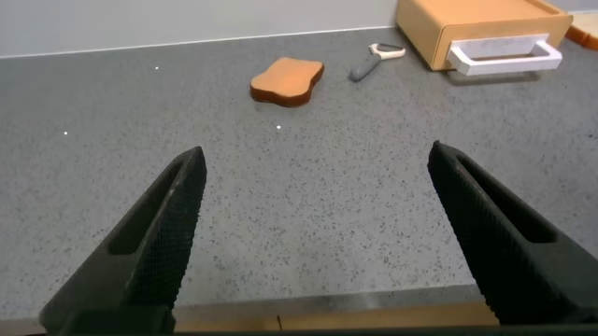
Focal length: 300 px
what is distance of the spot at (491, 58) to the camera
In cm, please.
Its depth is about 48.4 centimeters.

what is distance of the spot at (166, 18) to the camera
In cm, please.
Its depth is about 61.9 centimeters.

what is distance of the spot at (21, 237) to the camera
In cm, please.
Its depth is about 31.4 centimeters.

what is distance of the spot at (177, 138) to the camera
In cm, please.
Its depth is about 41.7 centimeters.

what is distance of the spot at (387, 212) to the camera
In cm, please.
Its depth is about 31.3 centimeters.

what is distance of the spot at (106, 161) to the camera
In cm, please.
Its depth is about 39.3 centimeters.

